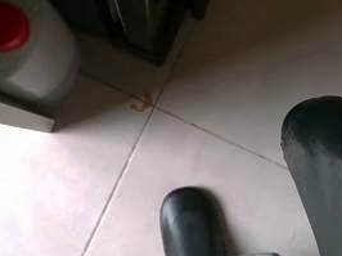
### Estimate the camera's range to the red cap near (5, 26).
Looks like 42.2 cm.

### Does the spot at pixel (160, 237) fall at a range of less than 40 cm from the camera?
No.

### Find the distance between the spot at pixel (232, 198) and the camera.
The spot at pixel (232, 198) sits about 65.4 cm away.

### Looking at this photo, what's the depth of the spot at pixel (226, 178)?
Depth: 65.5 cm.

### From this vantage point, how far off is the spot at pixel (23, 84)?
I'd estimate 48.3 cm.

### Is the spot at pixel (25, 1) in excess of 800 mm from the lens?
No.

